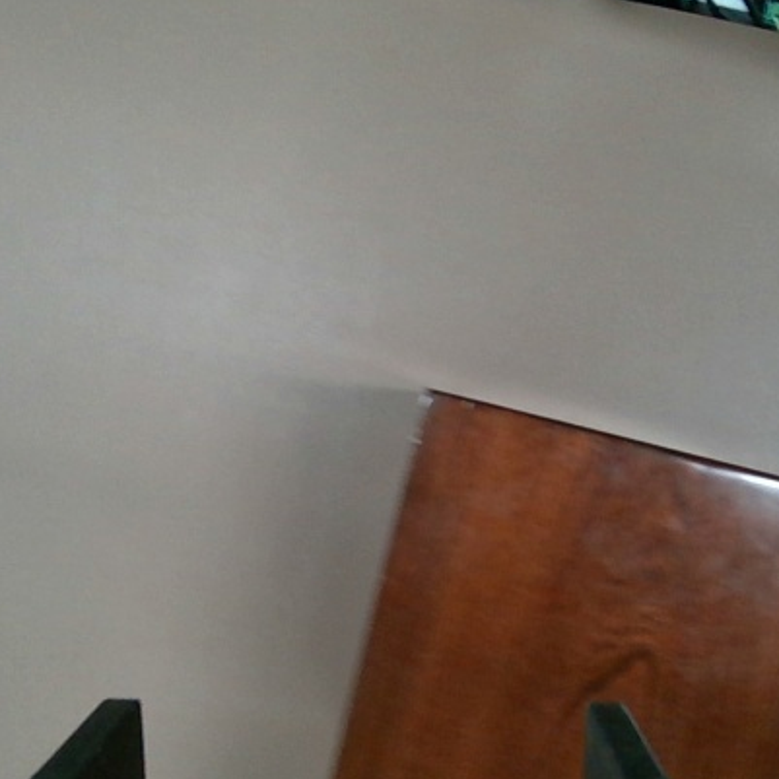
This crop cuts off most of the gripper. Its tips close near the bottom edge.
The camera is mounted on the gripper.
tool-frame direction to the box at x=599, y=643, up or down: down
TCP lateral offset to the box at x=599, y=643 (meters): 0.12 right
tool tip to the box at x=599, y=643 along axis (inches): 10
